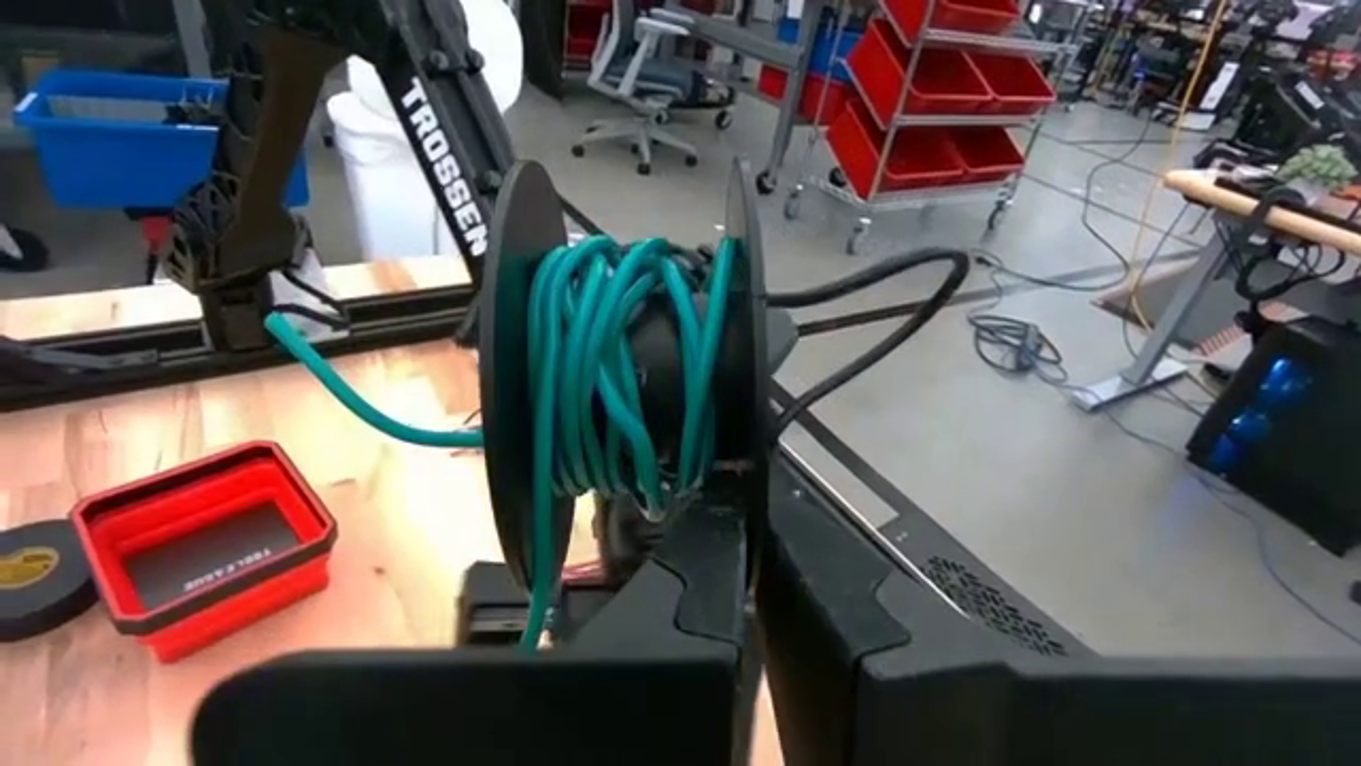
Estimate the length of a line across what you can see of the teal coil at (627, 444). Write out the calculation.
Real span ≈ 2.9 cm
Edge pixels: (534, 441), (713, 447)
Apparent span = √((713 − 534)² + (447 − 441)²) = 179 px
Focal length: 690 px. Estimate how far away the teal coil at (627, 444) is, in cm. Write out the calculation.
Distance from the camera = focal length × real span ÷ apparent span = 690 × 2.9 ÷ 179 = 11.2 cm
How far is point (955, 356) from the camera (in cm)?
246.7
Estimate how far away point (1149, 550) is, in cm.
177.4
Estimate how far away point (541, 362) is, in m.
0.114
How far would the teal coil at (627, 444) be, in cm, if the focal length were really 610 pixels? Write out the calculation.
Distance from the camera = focal length × real span ÷ apparent span = 610 × 2.9 ÷ 179 = 9.9 cm
